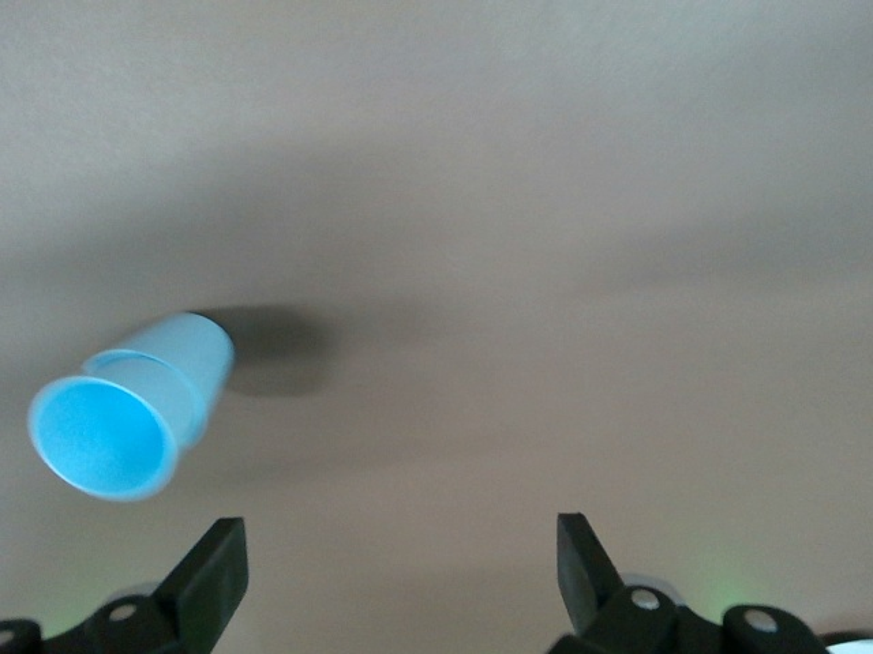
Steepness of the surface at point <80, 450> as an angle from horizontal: 78 deg
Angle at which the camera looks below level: 64 deg
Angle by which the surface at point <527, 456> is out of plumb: 90 deg
